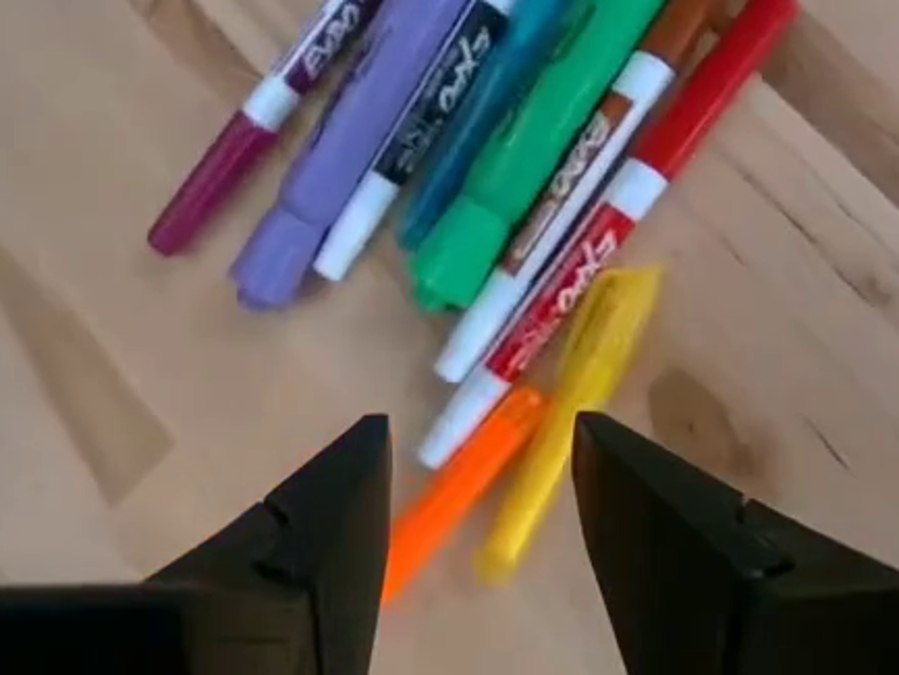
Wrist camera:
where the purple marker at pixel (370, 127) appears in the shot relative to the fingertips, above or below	above
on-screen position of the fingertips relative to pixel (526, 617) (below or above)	above
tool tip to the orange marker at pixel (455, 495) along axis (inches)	1.9
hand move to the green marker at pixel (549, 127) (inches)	0.7 to the right / 1.7 up / 2.6 forward
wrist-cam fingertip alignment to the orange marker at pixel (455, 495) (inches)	0.1 to the left / 1.8 down
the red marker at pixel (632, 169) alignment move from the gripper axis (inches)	1.5 to the right / 1.4 up
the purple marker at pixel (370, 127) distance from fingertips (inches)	3.6
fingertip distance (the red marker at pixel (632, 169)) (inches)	3.2
